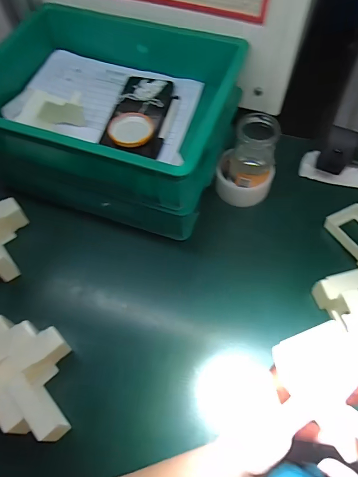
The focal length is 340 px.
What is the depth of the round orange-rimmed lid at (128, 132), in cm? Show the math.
Edge pixels: (107, 129), (154, 129)
True size ≈ 6.6 cm
Size in the image = 154 − 107 = 47 px
Distance = focal length × true size ÷ size in the image = 340 × 6.6 ÷ 47 = 47.7 cm
